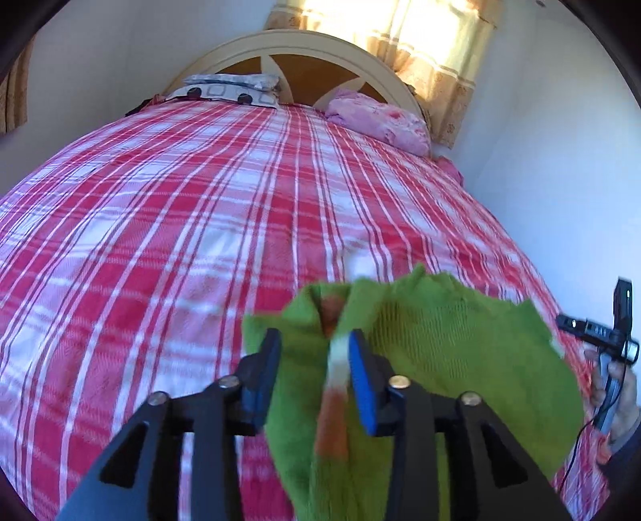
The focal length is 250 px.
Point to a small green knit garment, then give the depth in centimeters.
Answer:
(461, 353), 19.8 centimeters

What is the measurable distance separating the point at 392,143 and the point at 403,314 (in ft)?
3.599

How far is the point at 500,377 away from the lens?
183mm

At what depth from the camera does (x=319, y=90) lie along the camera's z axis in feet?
3.911

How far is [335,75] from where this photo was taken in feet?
3.679

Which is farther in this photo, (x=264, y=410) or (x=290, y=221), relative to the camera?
(x=290, y=221)

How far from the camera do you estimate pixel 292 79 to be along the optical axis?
1.132m

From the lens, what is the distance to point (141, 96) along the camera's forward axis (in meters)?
1.006

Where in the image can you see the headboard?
(305, 52)

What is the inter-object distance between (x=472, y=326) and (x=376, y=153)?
72.6cm

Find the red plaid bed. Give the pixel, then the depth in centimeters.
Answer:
(200, 225), 24.9 centimeters

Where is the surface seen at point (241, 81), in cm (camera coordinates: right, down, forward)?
(-35.4, -95.7, 91.2)

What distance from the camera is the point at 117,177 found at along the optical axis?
0.277 m

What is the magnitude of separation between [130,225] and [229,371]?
0.664ft

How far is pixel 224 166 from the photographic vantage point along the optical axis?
37.3 cm

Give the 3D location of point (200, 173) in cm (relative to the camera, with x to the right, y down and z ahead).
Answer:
(-17.5, -15.6, 33.2)

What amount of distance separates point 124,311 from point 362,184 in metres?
0.471

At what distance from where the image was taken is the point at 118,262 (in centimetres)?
18.3

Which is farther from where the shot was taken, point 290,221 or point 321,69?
point 321,69

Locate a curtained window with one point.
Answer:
[437,44]

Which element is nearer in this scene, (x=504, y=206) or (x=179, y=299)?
(x=179, y=299)
